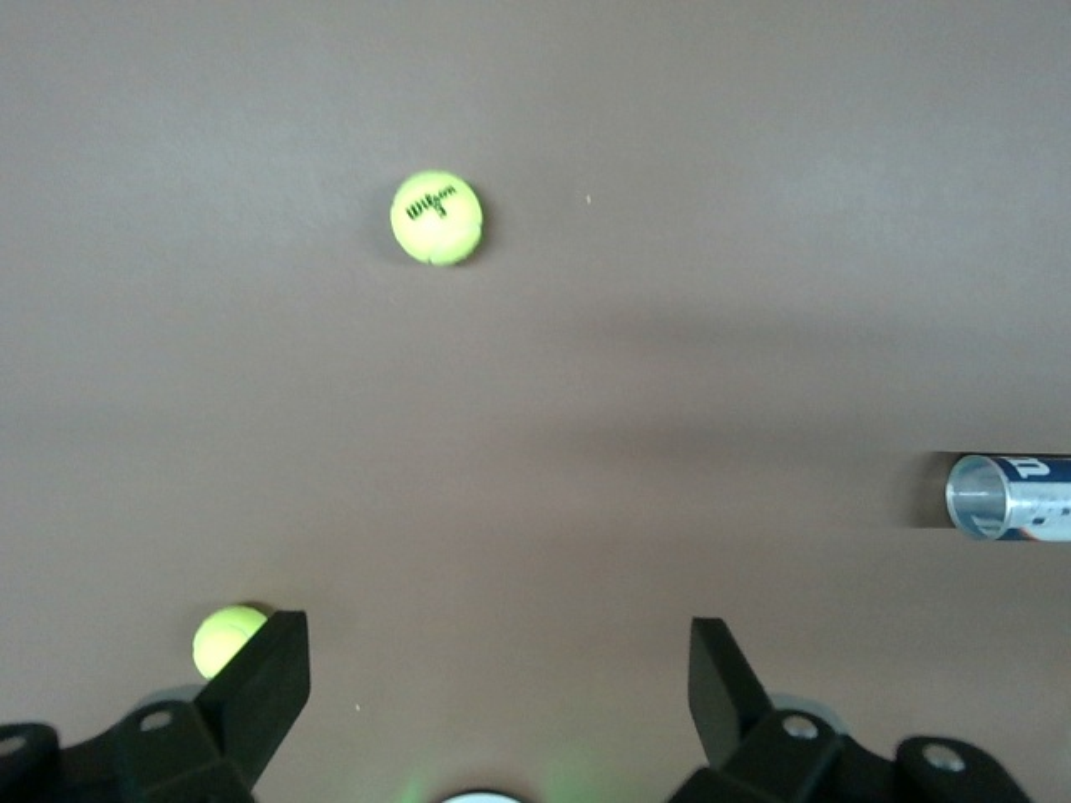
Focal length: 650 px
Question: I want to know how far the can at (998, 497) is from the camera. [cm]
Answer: Maybe 55.4 cm.

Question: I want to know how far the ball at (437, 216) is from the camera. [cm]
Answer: Maybe 47.4 cm.

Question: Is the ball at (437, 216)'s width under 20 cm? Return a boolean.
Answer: True

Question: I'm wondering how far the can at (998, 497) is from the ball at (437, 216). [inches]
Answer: It comes to 20.6 in.

